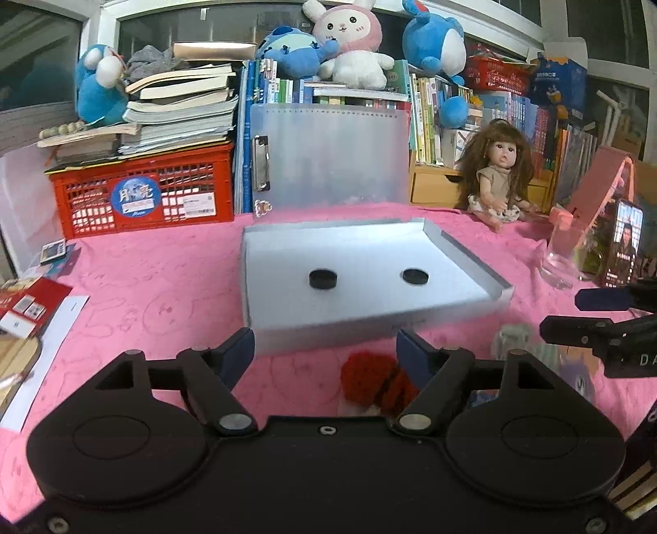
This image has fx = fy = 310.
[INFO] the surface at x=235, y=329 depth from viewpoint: 11.4 in.
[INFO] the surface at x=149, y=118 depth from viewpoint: 16.4 in.
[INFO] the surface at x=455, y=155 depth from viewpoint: 25.3 in.
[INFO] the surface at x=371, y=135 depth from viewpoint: 22.2 in.
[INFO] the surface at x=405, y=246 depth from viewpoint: 18.2 in.
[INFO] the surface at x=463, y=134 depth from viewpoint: 24.5 in.
